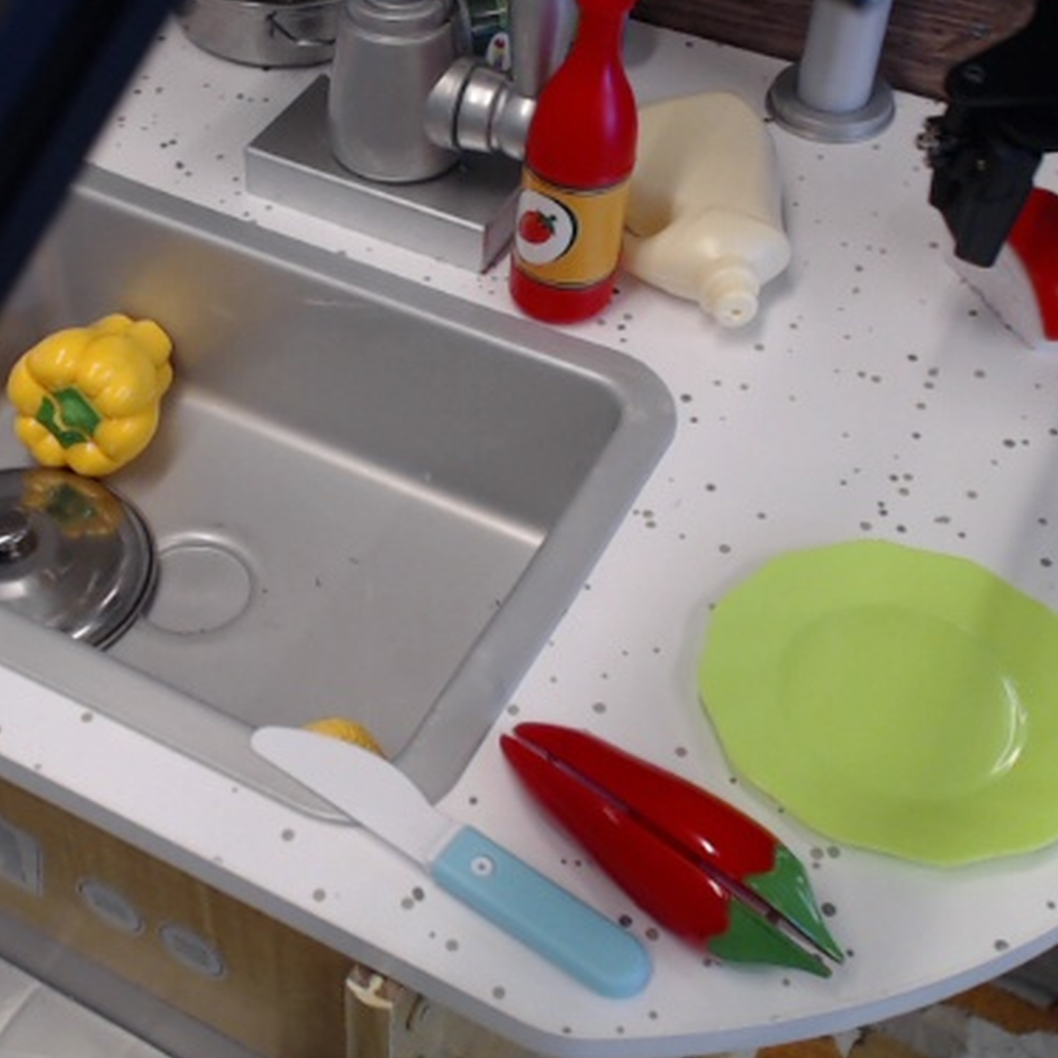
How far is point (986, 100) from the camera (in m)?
0.438
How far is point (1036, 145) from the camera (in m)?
0.461
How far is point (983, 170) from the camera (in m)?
0.454
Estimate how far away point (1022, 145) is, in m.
0.449
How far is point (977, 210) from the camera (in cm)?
46.5
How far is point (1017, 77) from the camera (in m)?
0.441
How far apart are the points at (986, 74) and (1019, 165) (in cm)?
2.6
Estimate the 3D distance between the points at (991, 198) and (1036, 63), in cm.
3.7
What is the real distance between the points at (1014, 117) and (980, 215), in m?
0.029
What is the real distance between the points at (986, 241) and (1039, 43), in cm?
5.7
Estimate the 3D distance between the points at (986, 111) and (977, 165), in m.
0.015
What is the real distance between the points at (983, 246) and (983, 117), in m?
0.045
